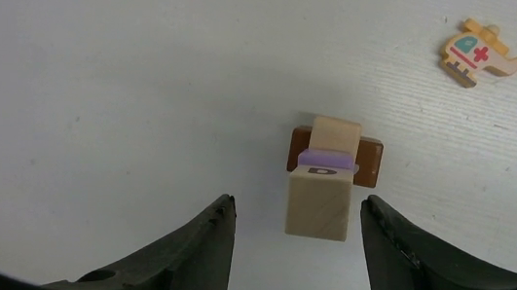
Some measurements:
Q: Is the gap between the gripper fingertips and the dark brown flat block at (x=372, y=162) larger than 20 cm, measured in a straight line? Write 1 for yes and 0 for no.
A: 0
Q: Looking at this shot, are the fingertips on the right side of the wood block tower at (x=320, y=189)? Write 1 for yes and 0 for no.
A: 0
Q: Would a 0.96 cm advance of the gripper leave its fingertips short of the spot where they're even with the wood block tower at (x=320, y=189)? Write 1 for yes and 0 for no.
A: 1
